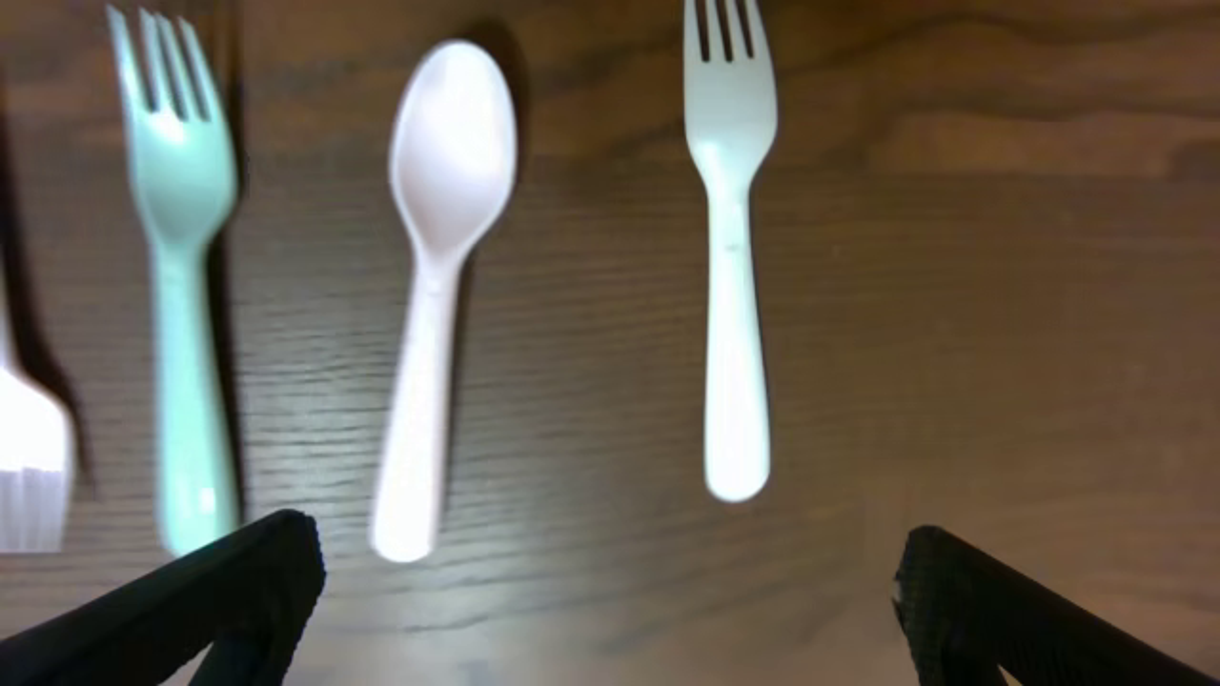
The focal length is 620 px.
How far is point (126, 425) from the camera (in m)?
0.188
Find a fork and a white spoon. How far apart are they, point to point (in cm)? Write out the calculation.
Fork: pixel (180, 141), depth ≈ 16.5 cm
White spoon: pixel (454, 130), depth ≈ 16.7 cm
Gap in the image plane ≈ 7.4 cm
Depth gap = 16.7 - 16.5 = 0.2 cm
Straight-line distance = sqrt(gap in the image plane^2 + depth gap^2) = sqrt(7.4^2 + 0.2^2) = 7.4 cm
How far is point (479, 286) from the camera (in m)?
0.185
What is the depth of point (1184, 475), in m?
0.229
